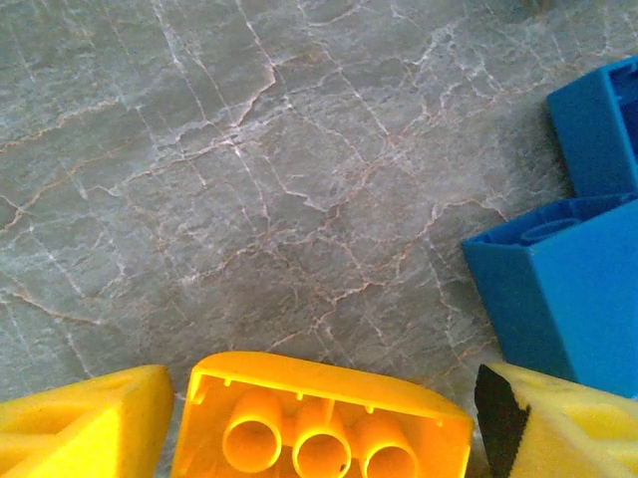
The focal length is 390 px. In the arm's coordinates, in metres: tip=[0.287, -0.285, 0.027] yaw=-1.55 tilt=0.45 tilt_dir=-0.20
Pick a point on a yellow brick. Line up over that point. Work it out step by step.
Yellow brick: at (319, 428)
Where the gripper would land: (319, 384)
Error right in the image ~ -0.001 m
Error up in the image ~ -0.006 m
Image right, in the arm's axes = (cos(yaw), sin(yaw)) = (cos(-1.55), sin(-1.55)) = (0.021, -1.000)
Image up, in the arm's axes = (-sin(yaw), cos(yaw)) = (1.000, 0.021)
Move = error right * image right + error up * image up = -0.001 * (0.021, -1.000) + (-0.006) * (1.000, 0.021) = (-0.006, 0.001) m
Goal = tip + move = (0.287, -0.285) + (-0.006, 0.001) = (0.281, -0.284) m
Distance to move = sqrt((-0.006)**2 + 0.001**2) = 0.006 m
Already lined up (within 0.02 m)? 0.006 < 0.02, so yes
